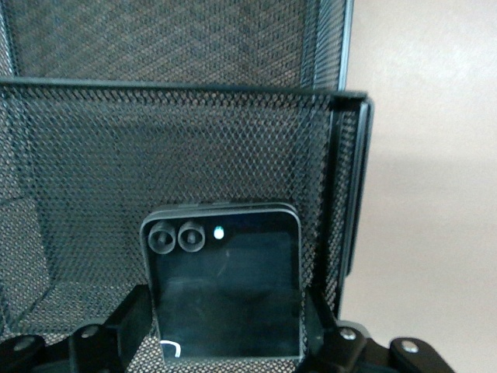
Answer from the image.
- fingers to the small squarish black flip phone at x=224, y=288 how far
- Approx. 26 mm.
